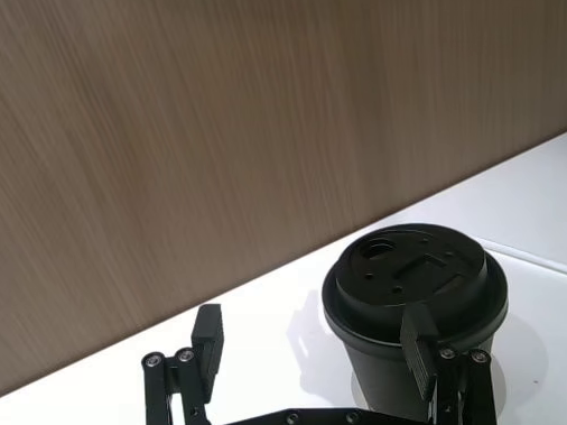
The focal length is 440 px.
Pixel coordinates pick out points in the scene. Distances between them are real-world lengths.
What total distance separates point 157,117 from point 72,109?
0.057m

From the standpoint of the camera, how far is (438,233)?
0.226 meters

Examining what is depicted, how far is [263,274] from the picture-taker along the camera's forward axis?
42.2 cm

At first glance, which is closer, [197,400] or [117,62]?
[197,400]

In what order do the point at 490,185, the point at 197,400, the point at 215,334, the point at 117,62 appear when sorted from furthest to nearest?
the point at 490,185
the point at 117,62
the point at 215,334
the point at 197,400

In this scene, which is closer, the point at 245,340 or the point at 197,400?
the point at 197,400

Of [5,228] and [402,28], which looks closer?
[5,228]

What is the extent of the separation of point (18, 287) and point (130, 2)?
22.2 centimetres

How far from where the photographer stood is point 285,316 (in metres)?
0.358

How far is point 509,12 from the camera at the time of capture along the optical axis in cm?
43.5

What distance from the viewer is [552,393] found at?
24.6cm

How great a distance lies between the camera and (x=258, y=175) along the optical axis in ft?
1.259

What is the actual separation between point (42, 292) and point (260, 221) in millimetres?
183

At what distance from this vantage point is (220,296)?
40.3cm

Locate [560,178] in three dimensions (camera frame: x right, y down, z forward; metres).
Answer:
(0.288, -0.035, 0.446)

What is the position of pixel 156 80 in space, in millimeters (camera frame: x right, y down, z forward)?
(-92, -95, 324)

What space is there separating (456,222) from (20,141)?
1.197 feet

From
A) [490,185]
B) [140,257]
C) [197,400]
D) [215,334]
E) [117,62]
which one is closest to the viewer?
[197,400]

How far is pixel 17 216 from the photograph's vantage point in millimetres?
316

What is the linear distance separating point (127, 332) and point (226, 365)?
110 mm

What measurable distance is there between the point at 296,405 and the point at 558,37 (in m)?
0.471

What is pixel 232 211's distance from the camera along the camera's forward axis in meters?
0.385

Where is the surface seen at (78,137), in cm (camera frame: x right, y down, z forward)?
(-14.4, -5.3, 31.5)
